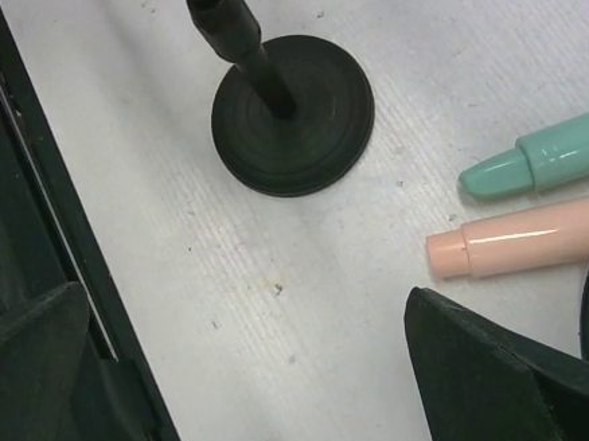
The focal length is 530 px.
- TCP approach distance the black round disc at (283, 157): 6.9 inches
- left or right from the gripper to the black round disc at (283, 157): right
